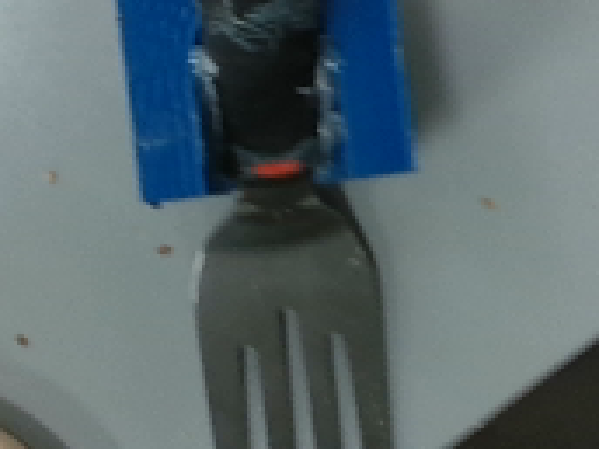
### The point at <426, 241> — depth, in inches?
9.7 in.

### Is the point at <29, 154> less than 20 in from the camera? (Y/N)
Y.

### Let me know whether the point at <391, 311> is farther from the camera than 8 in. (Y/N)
Y.

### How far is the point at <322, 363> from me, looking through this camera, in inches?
9.8 in.

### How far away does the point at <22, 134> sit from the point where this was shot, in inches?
9.1 in.

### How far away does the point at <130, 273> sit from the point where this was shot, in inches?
9.5 in.

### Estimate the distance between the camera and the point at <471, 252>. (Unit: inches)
9.8 in.

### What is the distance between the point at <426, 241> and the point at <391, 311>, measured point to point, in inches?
0.7 in.

